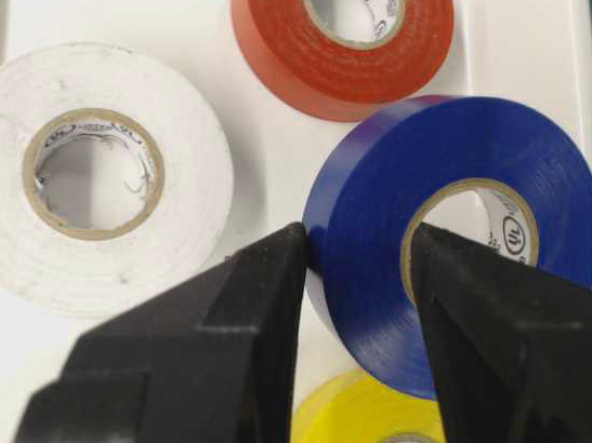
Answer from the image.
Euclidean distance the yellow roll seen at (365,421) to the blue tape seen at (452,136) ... 9.9 cm
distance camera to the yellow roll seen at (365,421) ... 20.8 cm
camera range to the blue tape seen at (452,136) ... 14.6 cm
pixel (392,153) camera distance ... 14.2 cm
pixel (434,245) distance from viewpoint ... 13.1 cm
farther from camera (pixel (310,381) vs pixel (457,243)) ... Pixel (310,381)
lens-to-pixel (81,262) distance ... 19.0 cm
